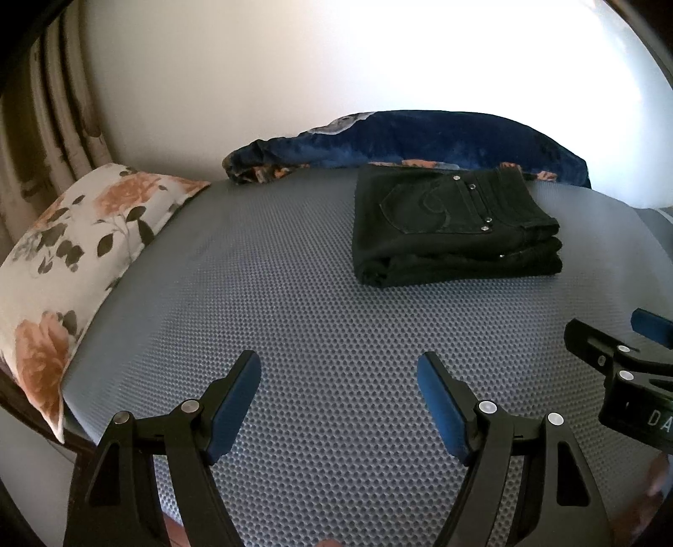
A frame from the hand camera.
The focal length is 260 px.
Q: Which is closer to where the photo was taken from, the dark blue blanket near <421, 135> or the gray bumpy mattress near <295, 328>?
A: gray bumpy mattress
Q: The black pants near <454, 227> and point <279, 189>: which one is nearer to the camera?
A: black pants near <454, 227>
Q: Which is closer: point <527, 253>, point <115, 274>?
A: point <527, 253>
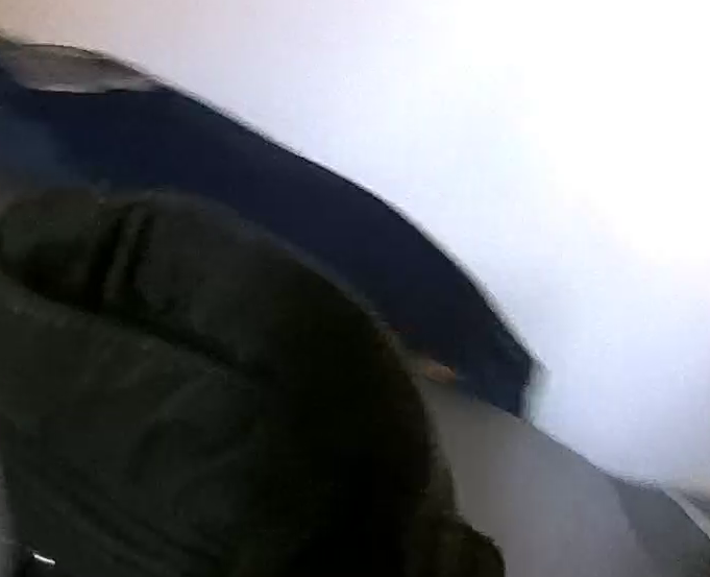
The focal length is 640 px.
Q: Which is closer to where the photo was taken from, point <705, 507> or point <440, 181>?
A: point <440, 181>
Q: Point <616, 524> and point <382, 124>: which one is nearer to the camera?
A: point <382, 124>
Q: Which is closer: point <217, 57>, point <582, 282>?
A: point <217, 57>
